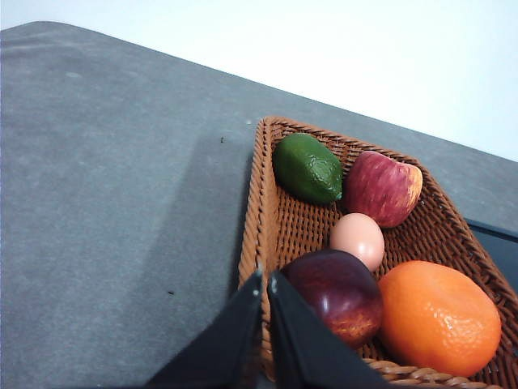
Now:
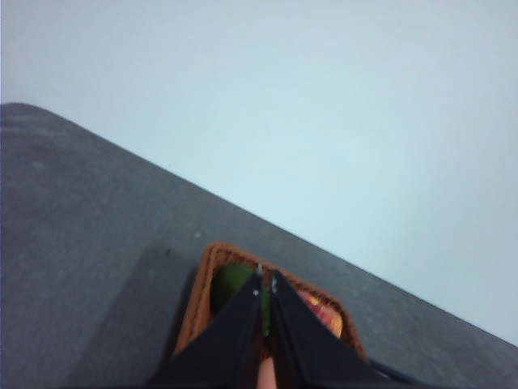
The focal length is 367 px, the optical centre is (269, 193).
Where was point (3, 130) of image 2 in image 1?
[30, 47]
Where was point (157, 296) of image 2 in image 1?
[220, 178]
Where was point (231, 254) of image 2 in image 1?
[287, 125]
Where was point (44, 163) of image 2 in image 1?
[78, 72]
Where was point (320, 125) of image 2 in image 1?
out of view
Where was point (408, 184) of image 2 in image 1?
[479, 23]
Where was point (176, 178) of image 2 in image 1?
[214, 72]
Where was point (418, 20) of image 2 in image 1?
out of view
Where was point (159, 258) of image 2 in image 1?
[214, 146]
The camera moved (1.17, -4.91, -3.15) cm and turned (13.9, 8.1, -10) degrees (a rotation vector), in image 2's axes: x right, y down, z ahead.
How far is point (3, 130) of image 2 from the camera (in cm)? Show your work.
In image 1: (30, 47)
Lens distortion: small
With the camera's turn undone = (30, 47) rotated by (-13.9, -8.1, 10) degrees = (-5, 90)
Shift in y = 90 - 130 = -40 px
Pixels from centre = 90 - 193 = -103 px
Depth = (focal length * move down - pixels from centre * move ahead) / shift = (367 * (-4.91) - (-103) * (-3.15)) / (-40) = (-1801.97 - 324.45) / (-40) = -2126.42 / (-40) = 53.2 cm
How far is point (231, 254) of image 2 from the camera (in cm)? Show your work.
In image 1: (287, 125)
Lens distortion: small
With the camera's turn undone = (287, 125) rotated by (-13.9, -8.1, 10) degrees = (239, 214)
Shift in y = 214 - 254 = -40 px
Pixels from centre = 214 - 193 = 21 px
Depth = (focal length * move down - pixels from centre * move ahead) / shift = (367 * (-4.91) - 21 * (-3.15)) / (-40) = (-1801.97 - (-66.15)) / (-40) = -1735.82 / (-40) = 43.4 cm
